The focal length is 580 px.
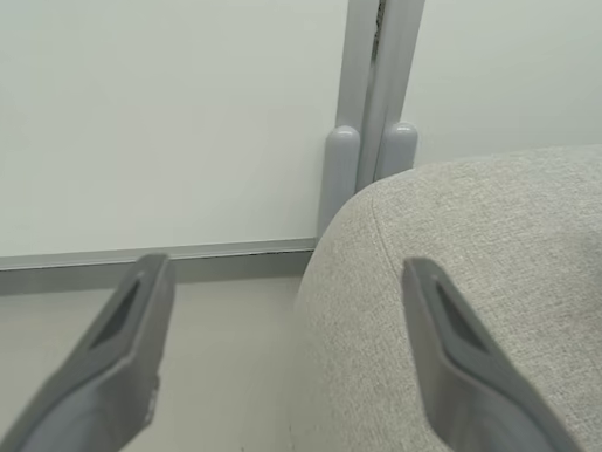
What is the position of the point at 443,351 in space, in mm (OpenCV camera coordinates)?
(21, 19, 86)

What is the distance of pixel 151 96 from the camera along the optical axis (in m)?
0.58

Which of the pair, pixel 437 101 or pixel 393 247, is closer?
pixel 393 247

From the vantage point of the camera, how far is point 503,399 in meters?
0.08

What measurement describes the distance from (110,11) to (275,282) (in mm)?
399

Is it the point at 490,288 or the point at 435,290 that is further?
the point at 490,288

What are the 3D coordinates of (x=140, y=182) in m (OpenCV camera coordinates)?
(-0.181, -0.049, 0.638)

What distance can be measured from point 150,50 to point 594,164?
401 millimetres

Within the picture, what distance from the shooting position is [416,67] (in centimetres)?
62.3

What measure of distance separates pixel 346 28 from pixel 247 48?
103 millimetres

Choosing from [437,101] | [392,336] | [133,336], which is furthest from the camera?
[437,101]

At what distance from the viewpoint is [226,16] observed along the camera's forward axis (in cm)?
55.0

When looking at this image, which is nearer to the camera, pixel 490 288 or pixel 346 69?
pixel 490 288

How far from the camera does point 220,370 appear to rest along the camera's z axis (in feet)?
2.14

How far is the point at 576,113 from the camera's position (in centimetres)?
69.5

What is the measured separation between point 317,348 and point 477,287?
116mm

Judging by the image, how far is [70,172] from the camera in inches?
24.15

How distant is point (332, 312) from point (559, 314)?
0.429 feet

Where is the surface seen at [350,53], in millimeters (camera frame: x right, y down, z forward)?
(51, -179, 599)

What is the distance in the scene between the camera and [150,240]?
0.69 meters

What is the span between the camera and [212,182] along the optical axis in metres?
0.66

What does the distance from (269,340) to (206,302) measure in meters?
0.10

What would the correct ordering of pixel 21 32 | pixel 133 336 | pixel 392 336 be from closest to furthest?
pixel 133 336 → pixel 392 336 → pixel 21 32
